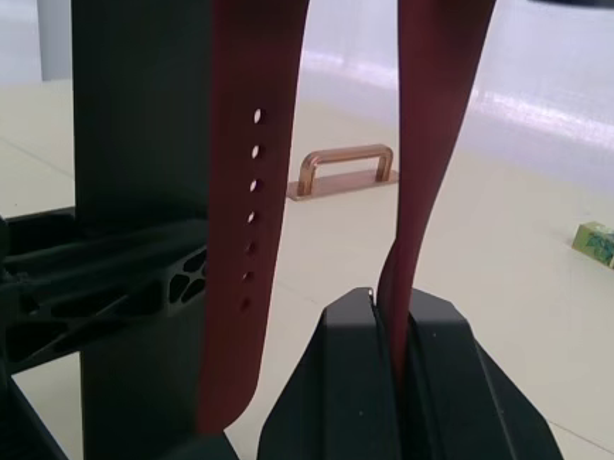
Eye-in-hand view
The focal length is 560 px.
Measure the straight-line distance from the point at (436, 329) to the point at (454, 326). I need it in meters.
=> 0.003m
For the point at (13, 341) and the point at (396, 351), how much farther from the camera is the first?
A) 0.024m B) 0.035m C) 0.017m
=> B
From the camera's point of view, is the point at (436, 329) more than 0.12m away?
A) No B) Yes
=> A
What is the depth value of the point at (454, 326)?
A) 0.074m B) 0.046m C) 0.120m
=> A
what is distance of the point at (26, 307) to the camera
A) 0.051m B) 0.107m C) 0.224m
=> B
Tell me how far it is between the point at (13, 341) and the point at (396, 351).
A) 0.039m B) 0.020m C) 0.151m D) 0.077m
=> D
